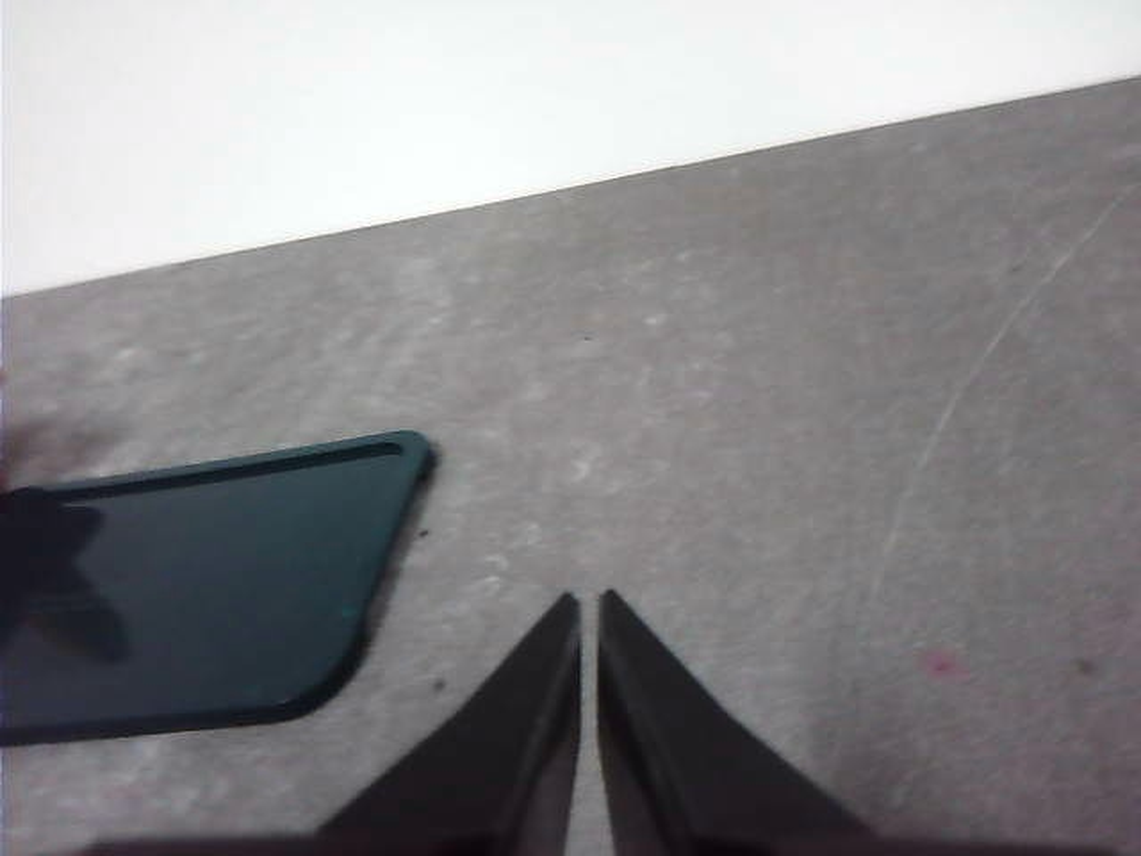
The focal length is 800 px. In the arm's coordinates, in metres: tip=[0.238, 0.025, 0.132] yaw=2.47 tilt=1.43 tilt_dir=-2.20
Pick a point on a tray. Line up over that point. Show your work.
Tray: at (198, 578)
Where the gripper would land: below the picture
Offset right in the picture ≈ -0.200 m
Offset up in the picture ≈ 0.177 m
Picture right, in the arm's axes = (cos(yaw), sin(yaw)) = (cos(2.47), sin(2.47)) = (-0.783, 0.622)
Picture up, in the arm's axes = (-sin(yaw), cos(yaw)) = (-0.622, -0.783)
Move = offset right × picture right + offset up × picture up = -0.200 × (-0.783, 0.622) + 0.177 × (-0.622, -0.783) = (0.047, -0.263) m
New position = tip + move = (0.238, 0.025) + (0.047, -0.263) = (0.285, -0.238) m
Distance to move = √(0.047² + (-0.263)²) = 0.267 m
Lined up before moving (within 0.02 m)? 0.267 ≥ 0.02, so no
